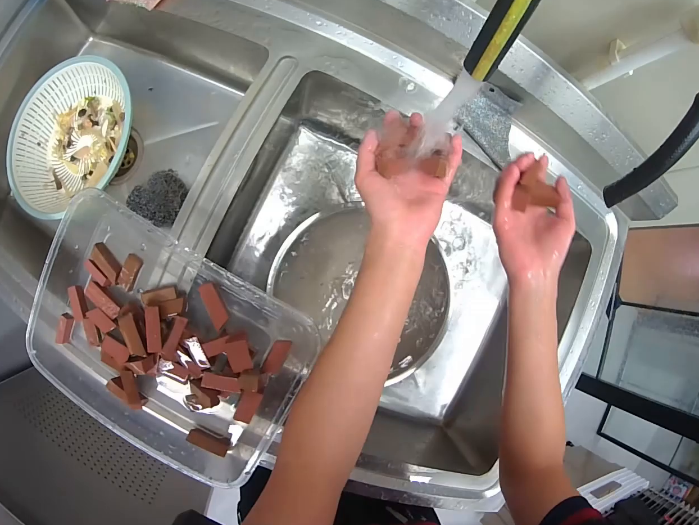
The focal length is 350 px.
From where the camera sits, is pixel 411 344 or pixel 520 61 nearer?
pixel 520 61

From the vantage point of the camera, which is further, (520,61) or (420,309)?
(420,309)

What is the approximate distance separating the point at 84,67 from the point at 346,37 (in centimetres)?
48.8

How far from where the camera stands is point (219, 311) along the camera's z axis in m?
0.343

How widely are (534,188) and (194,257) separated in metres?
0.359

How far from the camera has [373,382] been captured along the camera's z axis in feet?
0.902

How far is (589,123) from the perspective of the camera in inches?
12.99

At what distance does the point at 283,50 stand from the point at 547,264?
0.378 m

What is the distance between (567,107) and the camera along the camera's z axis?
0.329 meters

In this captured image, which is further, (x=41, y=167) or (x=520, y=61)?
(x=41, y=167)

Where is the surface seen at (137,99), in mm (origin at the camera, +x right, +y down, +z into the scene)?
(-415, -308, 520)

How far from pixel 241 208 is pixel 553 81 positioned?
1.667 feet

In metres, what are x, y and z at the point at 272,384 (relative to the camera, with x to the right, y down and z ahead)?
(-0.085, 0.135, 0.357)

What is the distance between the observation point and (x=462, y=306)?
62.8cm

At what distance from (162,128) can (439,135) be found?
0.513m

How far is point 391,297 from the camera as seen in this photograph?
283mm

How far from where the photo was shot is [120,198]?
0.504m

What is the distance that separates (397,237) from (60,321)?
1.317 feet

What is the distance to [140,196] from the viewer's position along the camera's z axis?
497 mm

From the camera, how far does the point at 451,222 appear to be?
60.6 centimetres

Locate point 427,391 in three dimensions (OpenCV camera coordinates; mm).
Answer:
(149, 250, 620)
